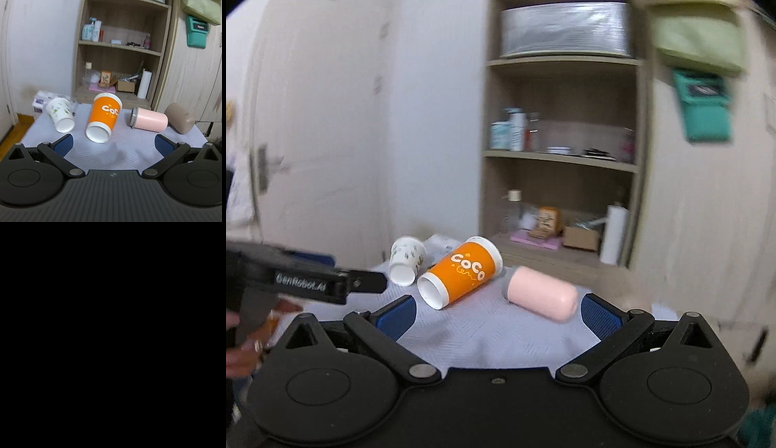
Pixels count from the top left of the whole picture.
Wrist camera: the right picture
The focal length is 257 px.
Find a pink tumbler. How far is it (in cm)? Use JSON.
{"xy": [542, 289], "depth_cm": 36.9}
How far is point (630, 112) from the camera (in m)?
0.750
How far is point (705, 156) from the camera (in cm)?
43.0
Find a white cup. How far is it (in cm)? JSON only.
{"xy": [404, 258], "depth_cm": 43.5}
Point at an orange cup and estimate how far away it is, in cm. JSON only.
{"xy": [462, 272], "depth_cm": 40.0}
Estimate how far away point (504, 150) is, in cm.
76.3
